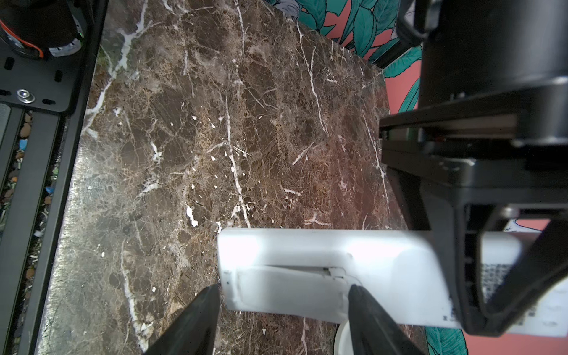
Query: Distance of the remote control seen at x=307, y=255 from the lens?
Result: 4.2 inches.
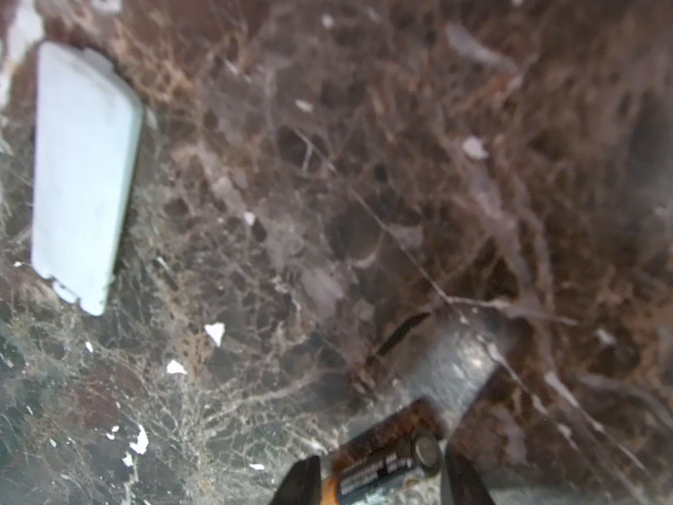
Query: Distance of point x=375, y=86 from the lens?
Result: 2.5 inches.
